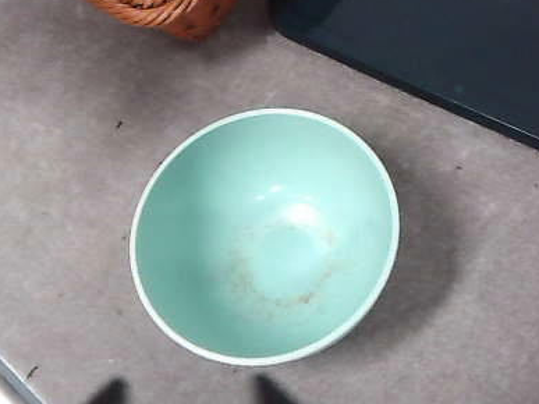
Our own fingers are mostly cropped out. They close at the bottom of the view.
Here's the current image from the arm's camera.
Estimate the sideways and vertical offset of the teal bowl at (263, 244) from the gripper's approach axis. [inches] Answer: right: 1.6 inches, down: 1.8 inches
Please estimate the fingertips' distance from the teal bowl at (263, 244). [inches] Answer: 8.4 inches
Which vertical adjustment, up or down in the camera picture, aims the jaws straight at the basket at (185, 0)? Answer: up
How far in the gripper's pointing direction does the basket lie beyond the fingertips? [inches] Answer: 9.8 inches
